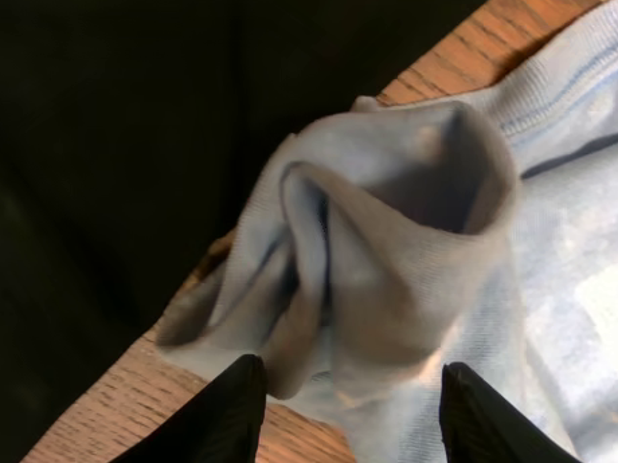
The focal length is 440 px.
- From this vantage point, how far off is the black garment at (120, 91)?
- 11.7 centimetres
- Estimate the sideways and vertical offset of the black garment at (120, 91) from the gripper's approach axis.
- 6.3 centimetres left, then 5.3 centimetres up
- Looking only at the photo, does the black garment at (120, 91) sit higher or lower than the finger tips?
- higher
